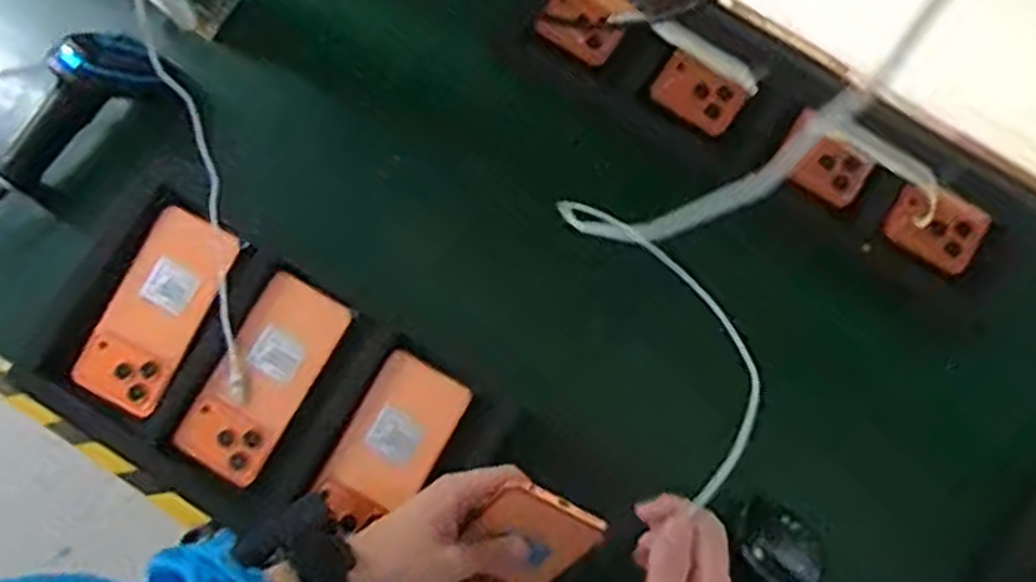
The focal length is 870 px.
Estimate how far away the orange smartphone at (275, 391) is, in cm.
71.8
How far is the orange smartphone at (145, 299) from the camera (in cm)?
72.8
